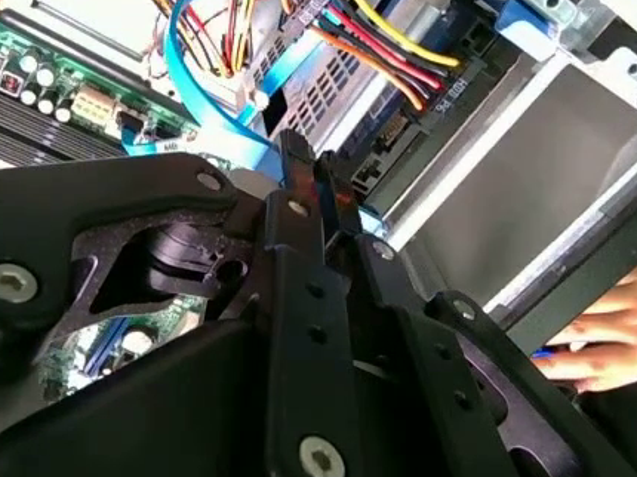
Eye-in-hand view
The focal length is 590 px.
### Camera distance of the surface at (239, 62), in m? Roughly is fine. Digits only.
0.24

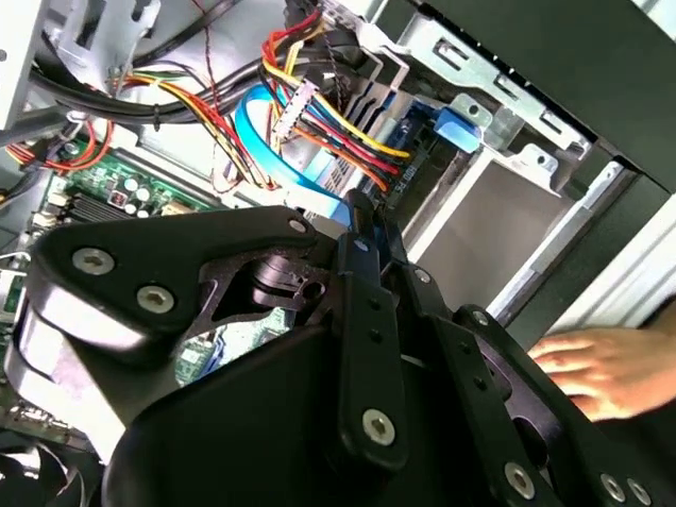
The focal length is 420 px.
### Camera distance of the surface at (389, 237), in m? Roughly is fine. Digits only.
0.14

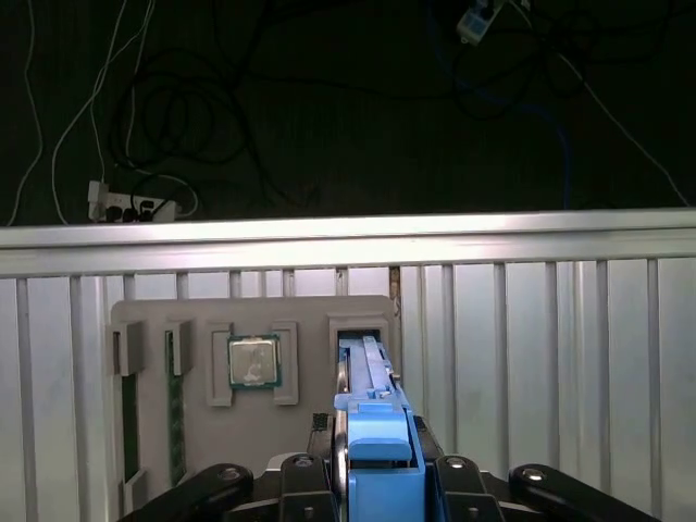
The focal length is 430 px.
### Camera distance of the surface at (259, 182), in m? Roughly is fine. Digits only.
1.15

